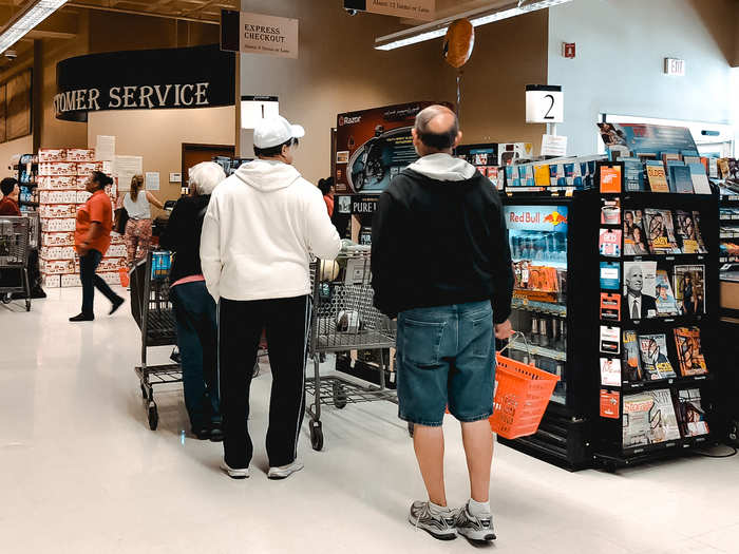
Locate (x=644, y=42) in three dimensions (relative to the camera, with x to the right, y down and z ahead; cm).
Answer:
(394, -336, 1127)

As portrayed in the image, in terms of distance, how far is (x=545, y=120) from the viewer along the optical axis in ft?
32.6

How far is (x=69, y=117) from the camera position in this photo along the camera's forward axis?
48.7ft

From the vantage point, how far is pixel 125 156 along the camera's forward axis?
14.4 m

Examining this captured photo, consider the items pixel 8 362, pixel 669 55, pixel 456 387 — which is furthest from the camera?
pixel 669 55

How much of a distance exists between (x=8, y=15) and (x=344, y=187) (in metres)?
12.0

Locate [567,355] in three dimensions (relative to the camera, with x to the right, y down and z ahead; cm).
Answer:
(104, 41, 412)

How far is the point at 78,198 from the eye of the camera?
12.6 meters

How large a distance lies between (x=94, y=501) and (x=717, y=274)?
353cm

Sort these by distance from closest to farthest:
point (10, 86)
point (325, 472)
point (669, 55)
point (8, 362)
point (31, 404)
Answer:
point (325, 472), point (31, 404), point (8, 362), point (669, 55), point (10, 86)

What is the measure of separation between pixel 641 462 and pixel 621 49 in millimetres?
8407

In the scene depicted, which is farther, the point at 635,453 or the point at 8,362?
the point at 8,362

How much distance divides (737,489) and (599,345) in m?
0.95

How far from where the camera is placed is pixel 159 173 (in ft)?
50.0

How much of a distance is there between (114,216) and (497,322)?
1076cm

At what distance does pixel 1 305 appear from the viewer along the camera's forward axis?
10141 mm

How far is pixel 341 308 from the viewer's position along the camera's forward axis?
4.82 m

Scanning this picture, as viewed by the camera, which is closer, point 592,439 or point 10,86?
point 592,439

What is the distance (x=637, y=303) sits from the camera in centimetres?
410

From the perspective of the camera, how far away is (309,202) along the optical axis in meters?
3.83

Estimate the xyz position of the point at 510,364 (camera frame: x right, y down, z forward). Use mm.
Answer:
(684, 426, 3818)

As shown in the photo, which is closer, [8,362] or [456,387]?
[456,387]

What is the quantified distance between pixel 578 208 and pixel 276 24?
6401 millimetres
